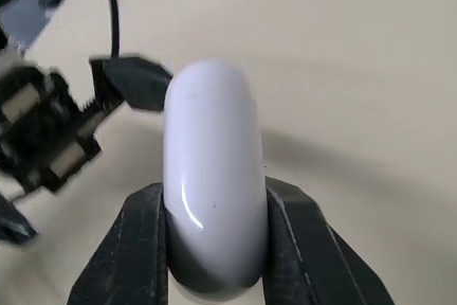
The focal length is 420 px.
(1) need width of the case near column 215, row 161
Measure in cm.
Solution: 2.0 cm
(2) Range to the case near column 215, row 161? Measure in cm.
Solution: 8.1 cm
